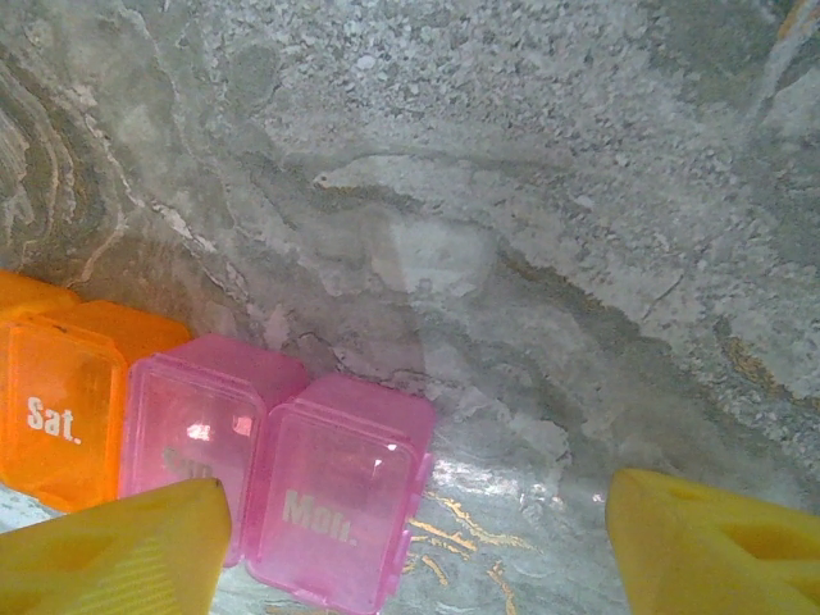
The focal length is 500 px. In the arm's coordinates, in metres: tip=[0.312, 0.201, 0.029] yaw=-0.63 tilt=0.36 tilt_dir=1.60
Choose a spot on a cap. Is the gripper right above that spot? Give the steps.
Cap: at (200, 396)
Where the gripper would land: (417, 497)
Gap right in the image: about -0.038 m
Gap up in the image: about 0.020 m
Image right, in the arm's axes = (cos(yaw), sin(yaw)) = (cos(-0.63), sin(-0.63)) = (0.808, -0.589)
Image up, in the arm's axes = (-sin(yaw), cos(yaw)) = (0.589, 0.808)
Move = gap right * image right + gap up * image up = -0.038 * (0.808, -0.589) + 0.020 * (0.589, 0.808) = (-0.019, 0.039) m
New position = tip + move = (0.312, 0.201) + (-0.019, 0.039) = (0.293, 0.240) m
Length of the move = sqrt((-0.019)^2 + 0.039^2) = 0.043 m
Lined up (within 0.02 m)? 0.043 >= 0.02, so no
